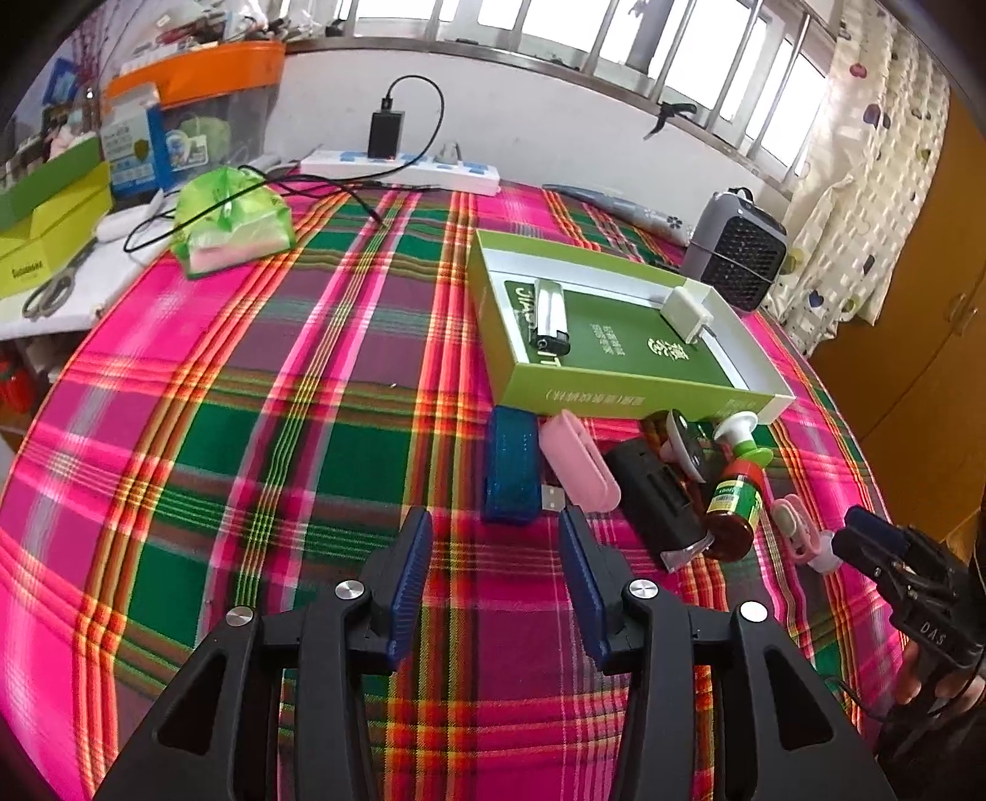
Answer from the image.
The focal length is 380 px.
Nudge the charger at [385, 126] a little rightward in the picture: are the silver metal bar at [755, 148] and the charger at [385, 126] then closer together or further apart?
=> closer together
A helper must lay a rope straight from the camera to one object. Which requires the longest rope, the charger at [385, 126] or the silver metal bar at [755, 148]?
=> the silver metal bar
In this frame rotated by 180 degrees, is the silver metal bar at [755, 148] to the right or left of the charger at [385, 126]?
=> left
